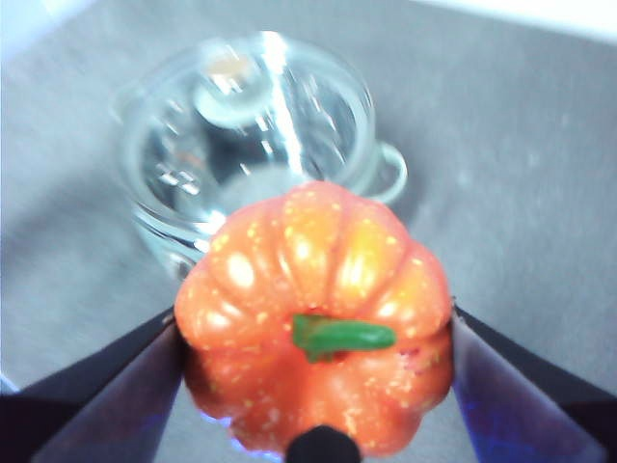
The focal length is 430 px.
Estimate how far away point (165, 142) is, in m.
0.460
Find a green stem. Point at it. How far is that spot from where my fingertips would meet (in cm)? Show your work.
Where the fingertips would meet: pixel (315, 313), depth ≈ 13.4 cm
Green stem: pixel (342, 336), depth ≈ 10.6 cm
Ahead = object depth - fingertip depth = 10.6 - 13.4 = -2.8 cm
Right of the fingertips ≈ 0.7 cm
Down from the fingertips ≈ 0.0 cm
Total distance = sqrt(ahead^2 + right^2 + down^2) = sqrt((-2.8)^2 + 0.7^2 + 0.0^2) = 2.9 cm
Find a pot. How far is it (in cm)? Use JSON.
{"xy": [252, 145], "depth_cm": 51.9}
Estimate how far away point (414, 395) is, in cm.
11.8
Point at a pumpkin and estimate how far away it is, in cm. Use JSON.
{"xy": [313, 333], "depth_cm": 10.8}
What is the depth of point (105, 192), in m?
0.556
